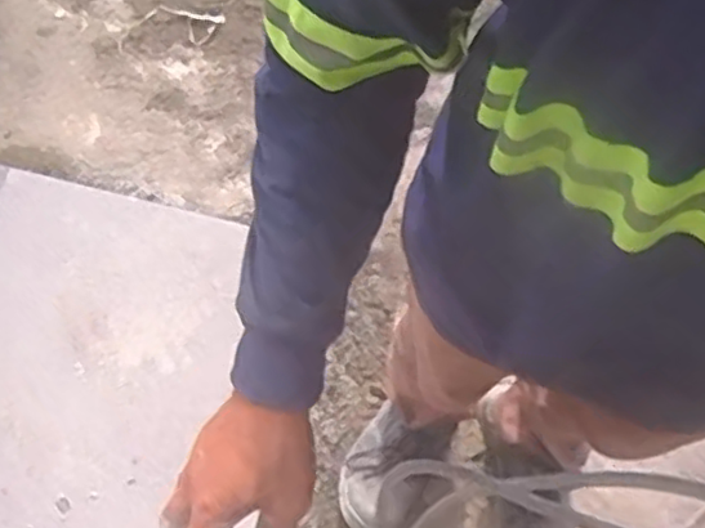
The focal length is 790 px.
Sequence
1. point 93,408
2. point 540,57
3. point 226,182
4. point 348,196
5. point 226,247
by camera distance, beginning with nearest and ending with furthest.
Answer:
point 540,57, point 348,196, point 93,408, point 226,247, point 226,182

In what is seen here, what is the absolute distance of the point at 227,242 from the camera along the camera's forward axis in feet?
4.414

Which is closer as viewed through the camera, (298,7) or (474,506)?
(298,7)

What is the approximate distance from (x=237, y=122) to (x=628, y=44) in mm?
1317

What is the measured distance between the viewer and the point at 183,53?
156.5 centimetres

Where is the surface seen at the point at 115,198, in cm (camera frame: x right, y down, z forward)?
(-42.6, -11.6, 136.2)

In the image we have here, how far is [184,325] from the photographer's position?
4.184ft

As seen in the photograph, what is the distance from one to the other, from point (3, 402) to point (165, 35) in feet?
2.687

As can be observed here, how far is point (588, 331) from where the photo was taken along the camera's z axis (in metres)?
0.535

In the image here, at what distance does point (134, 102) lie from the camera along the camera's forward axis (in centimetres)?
152.0

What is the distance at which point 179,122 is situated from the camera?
1.519 m

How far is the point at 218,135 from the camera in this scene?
4.963 ft

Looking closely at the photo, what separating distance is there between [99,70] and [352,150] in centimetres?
124.1

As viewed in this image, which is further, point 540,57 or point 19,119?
point 19,119

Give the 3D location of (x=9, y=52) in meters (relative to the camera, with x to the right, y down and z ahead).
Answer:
(-0.726, -0.450, 1.548)

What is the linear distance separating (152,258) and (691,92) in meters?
1.131

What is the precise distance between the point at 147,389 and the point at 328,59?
2.997 ft

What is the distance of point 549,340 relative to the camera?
0.553m

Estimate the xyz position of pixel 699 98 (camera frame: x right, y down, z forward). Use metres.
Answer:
(0.104, -0.052, 0.264)

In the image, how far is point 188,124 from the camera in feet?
4.981

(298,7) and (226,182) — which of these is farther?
(226,182)

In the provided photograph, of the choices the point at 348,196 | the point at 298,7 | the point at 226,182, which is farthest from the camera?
the point at 226,182

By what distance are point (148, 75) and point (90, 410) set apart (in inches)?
27.86
